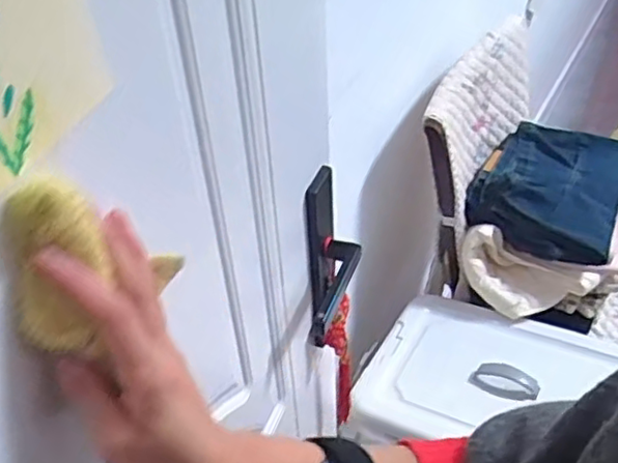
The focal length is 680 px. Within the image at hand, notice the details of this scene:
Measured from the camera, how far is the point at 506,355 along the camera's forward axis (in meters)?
1.154

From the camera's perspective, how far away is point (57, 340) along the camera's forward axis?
0.300 meters

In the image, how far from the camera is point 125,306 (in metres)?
0.310

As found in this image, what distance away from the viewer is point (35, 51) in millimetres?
281

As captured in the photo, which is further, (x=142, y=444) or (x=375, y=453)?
(x=375, y=453)

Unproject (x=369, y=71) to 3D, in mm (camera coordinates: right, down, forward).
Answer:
(131, -340, 1537)

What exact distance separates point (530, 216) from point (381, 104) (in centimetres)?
59.3

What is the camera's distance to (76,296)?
0.974ft

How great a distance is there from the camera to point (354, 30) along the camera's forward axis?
1389mm

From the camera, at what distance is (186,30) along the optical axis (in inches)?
15.35

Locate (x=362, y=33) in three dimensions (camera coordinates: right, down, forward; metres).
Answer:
(0.104, -0.382, 1.398)

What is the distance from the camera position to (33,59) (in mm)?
280

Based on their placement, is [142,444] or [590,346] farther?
[590,346]

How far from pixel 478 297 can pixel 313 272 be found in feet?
2.096

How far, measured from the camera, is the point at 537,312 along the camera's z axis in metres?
1.194

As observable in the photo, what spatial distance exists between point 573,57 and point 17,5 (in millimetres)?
2762

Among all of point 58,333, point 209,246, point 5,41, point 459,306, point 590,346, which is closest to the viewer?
point 5,41

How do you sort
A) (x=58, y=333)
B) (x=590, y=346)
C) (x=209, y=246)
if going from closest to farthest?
(x=58, y=333)
(x=209, y=246)
(x=590, y=346)

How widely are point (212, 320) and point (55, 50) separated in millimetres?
285

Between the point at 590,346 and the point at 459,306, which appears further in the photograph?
the point at 459,306

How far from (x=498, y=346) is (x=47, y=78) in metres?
1.019

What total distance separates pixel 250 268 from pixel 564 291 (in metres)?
0.832

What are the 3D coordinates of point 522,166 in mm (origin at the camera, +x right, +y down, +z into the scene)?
(395, -115, 1293)
